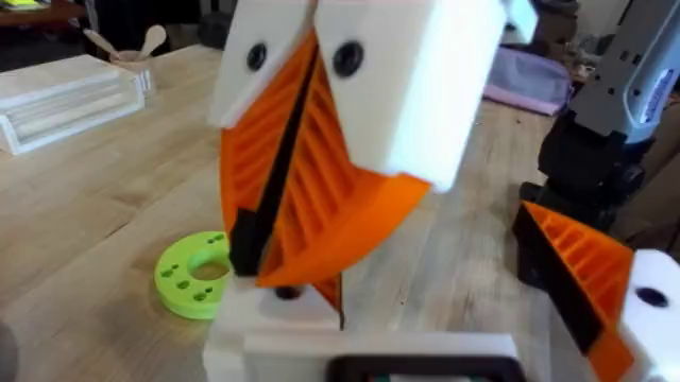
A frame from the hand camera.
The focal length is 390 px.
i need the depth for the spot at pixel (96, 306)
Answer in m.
roughly 0.325 m
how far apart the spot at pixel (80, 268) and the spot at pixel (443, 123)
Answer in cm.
roughly 36.8 cm
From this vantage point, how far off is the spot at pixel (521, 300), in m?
roughly 0.391 m
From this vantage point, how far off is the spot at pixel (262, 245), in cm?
roughly 14.5 cm
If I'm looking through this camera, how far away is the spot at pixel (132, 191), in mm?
roughly 447 mm
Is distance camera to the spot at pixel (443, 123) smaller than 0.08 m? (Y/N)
N
